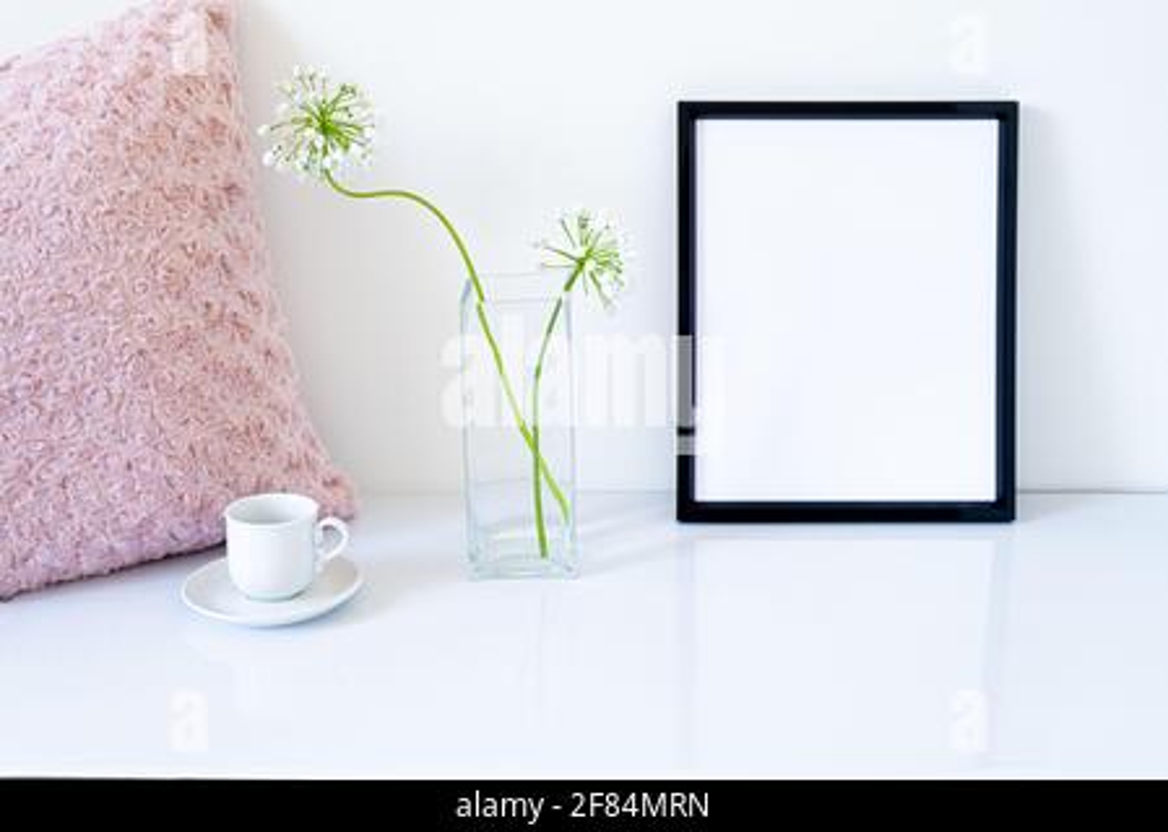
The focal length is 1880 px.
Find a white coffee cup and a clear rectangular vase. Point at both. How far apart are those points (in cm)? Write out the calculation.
White coffee cup: at (279, 544), depth ≈ 118.9 cm
Clear rectangular vase: at (518, 427), depth ≈ 129.7 cm
Offset across the image ≈ 16.5 cm
Depth offset = 129.7 - 118.9 = 10.8 cm
Distance = sqrt(offset across the image^2 + depth offset^2) = sqrt(16.5^2 + 10.8^2) = 19.7 cm
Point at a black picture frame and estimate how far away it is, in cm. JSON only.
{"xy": [1005, 310], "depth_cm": 134.9}
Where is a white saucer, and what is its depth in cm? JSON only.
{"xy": [269, 612], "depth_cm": 118.5}
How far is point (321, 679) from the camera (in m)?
1.123
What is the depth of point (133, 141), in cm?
123.8
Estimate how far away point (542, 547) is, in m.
1.287
